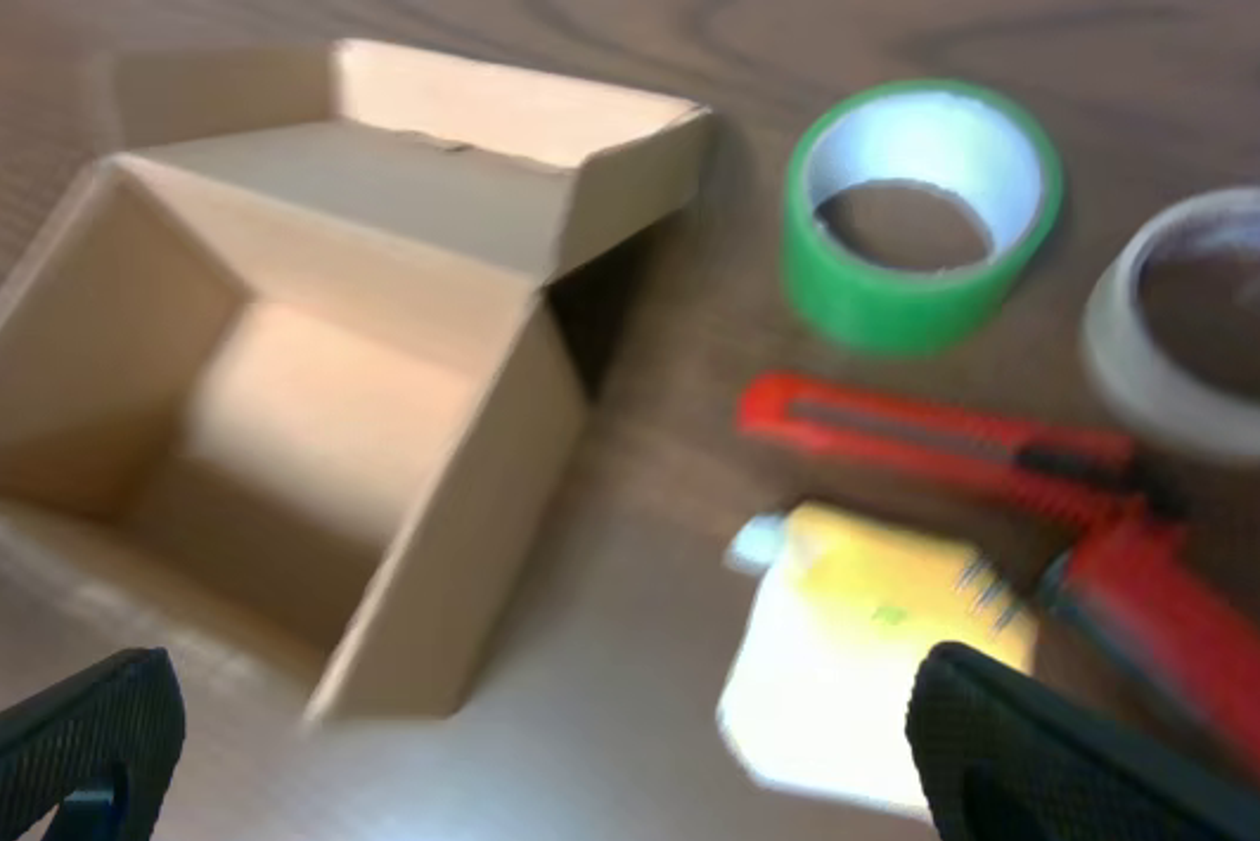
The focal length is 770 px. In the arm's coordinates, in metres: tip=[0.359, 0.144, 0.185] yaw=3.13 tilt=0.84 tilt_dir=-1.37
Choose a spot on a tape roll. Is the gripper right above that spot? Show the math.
Tape roll: pixel (929, 133)
Spot straight below the gripper: (667, 728)
Offset right in the image ≈ 0.111 m
Offset up in the image ≈ 0.204 m
Image right, in the arm's axes = (cos(yaw), sin(yaw)) = (cos(3.13), sin(3.13)) = (-1.000, 0.012)
Image up, in the arm's axes = (-sin(yaw), cos(yaw)) = (-0.012, -1.000)
Move = offset right · image right + offset up · image up = 0.111 · (-1.000, 0.012) + 0.204 · (-0.012, -1.000) = (-0.113, -0.203) m
Goal = tip + move = (0.359, 0.144) + (-0.113, -0.203) = (0.246, -0.059) m
Distance to move = √((-0.113)² + (-0.203)²) = 0.232 m
Lined up (within 0.02 m)? 0.232 ≥ 0.02, so no
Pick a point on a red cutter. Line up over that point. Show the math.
Red cutter: pixel (1071, 474)
Spot straight below the gripper: (667, 728)
Offset right in the image ≈ 0.141 m
Offset up in the image ≈ 0.081 m
Image right, in the arm's axes = (cos(yaw), sin(yaw)) = (cos(3.13), sin(3.13)) = (-1.000, 0.012)
Image up, in the arm's axes = (-sin(yaw), cos(yaw)) = (-0.012, -1.000)
Move = offset right · image right + offset up · image up = 0.141 · (-1.000, 0.012) + 0.081 · (-0.012, -1.000) = (-0.142, -0.079) m
Goal = tip + move = (0.359, 0.144) + (-0.142, -0.079) = (0.217, 0.065) m
Distance to move = √((-0.142)² + (-0.079)²) = 0.162 m
Already lined up (within 0.02 m)? 0.162 ≥ 0.02, so no
